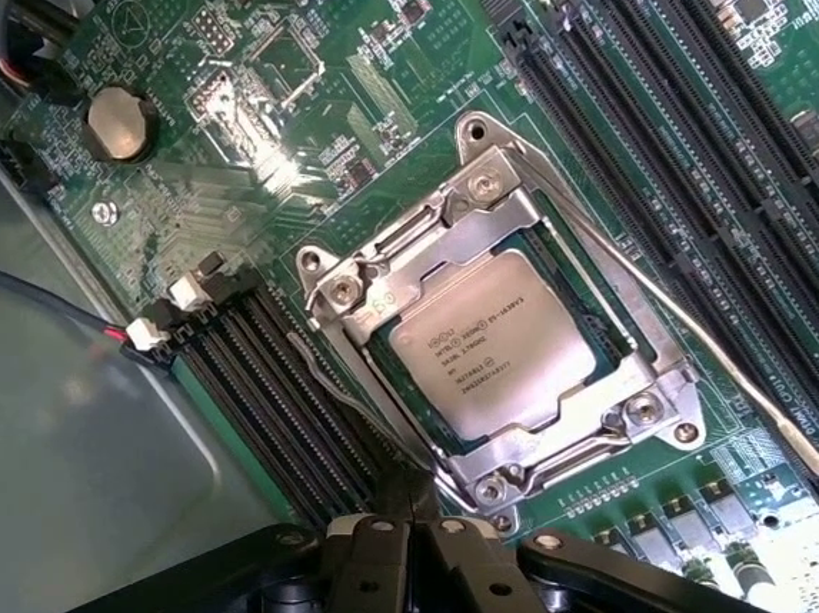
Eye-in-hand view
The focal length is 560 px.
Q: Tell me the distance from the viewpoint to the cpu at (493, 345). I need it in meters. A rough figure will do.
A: Approx. 0.15 meters.
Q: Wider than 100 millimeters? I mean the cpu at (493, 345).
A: No.
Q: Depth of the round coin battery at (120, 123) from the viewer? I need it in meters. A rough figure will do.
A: Approx. 0.16 meters.
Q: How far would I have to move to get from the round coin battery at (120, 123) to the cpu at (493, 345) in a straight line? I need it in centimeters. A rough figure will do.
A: Approx. 12 centimeters.
